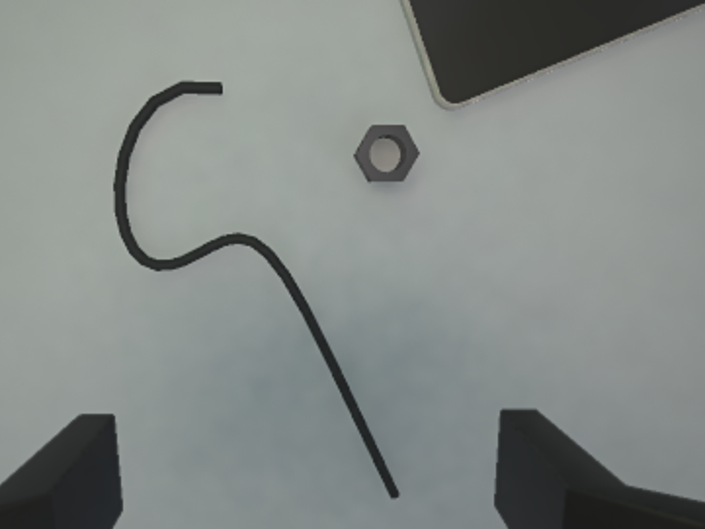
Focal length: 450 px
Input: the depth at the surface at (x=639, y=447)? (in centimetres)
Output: 26.6 centimetres
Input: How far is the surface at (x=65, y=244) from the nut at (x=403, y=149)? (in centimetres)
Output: 17.6 centimetres
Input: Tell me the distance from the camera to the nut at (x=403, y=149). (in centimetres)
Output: 21.5 centimetres
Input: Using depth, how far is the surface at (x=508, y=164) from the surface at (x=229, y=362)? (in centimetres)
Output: 17.5 centimetres
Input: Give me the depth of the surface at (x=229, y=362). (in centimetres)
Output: 23.3 centimetres
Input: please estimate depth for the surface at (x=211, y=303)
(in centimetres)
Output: 22.6 centimetres
